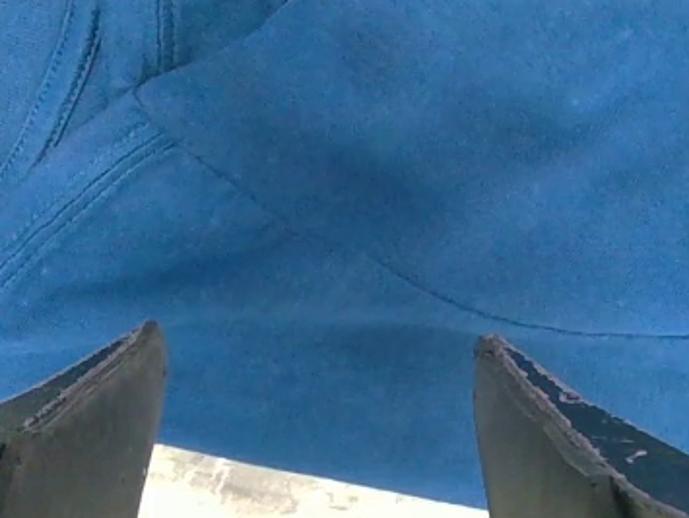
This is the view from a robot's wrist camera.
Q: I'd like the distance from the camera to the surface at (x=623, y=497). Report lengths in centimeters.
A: 7.5 cm.
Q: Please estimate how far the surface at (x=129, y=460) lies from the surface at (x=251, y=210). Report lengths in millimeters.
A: 87 mm.
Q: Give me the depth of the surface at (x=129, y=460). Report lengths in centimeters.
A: 12.7 cm.
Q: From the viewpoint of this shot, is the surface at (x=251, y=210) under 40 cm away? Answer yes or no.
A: Yes.
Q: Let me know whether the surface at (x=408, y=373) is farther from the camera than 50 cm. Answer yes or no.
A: No.
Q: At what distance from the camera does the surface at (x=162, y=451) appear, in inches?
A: 9.1 in.
